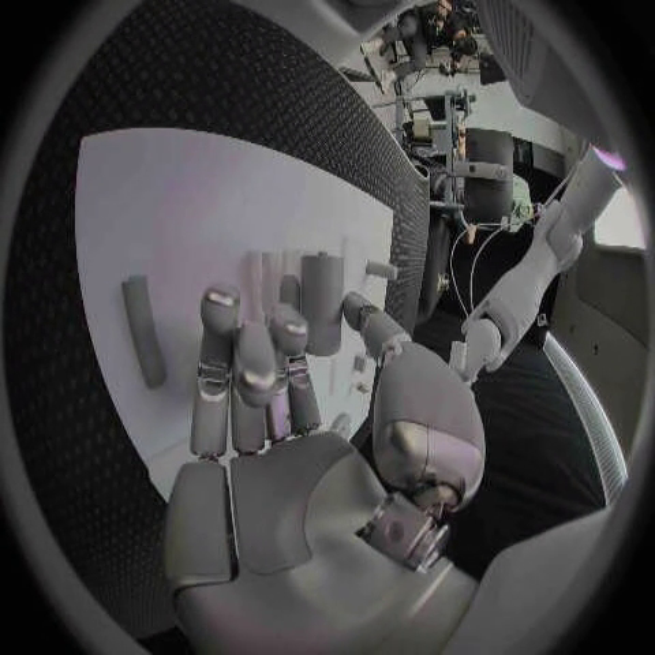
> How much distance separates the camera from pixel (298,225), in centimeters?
14.9
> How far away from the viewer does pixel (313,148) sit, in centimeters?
14.2
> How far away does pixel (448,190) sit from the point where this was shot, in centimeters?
84.8
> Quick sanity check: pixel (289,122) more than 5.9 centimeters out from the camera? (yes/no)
Yes
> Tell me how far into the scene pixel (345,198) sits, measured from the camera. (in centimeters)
18.8
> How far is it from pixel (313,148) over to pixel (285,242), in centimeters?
8.2
